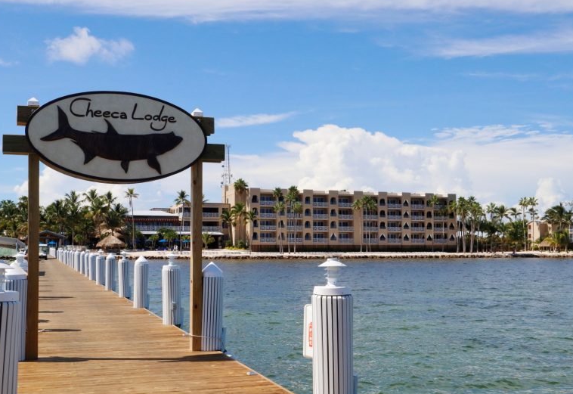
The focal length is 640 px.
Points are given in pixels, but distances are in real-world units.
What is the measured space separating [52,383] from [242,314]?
20.7m

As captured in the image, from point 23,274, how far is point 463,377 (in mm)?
10809

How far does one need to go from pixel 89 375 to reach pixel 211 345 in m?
2.38

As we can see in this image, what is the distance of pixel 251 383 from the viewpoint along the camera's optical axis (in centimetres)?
863

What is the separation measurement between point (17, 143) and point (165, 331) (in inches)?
208

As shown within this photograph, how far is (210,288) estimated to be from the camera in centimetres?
1096

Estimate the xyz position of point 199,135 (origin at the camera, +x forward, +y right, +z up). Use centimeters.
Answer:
(1076, -145, 102)

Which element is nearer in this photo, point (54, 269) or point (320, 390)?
point (320, 390)

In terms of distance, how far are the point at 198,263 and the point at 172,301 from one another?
386 cm

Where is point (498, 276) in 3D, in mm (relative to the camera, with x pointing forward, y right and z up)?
(68343, 22460, -8409)

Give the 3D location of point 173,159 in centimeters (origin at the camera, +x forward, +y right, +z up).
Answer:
(1061, -187, 62)

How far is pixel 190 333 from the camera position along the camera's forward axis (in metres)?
11.0

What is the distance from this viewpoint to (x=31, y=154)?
33.0ft

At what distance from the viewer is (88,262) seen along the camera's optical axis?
34455 mm

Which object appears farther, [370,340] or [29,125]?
[370,340]

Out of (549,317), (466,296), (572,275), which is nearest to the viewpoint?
(549,317)

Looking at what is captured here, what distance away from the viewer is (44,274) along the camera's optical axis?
3612cm

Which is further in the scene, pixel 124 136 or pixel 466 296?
pixel 466 296

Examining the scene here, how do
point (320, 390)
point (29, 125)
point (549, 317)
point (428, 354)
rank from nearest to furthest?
point (320, 390) < point (29, 125) < point (428, 354) < point (549, 317)

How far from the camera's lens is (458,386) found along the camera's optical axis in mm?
15190

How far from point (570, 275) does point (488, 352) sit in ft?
186

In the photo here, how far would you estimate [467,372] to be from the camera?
16.7 metres

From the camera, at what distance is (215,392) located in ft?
26.5
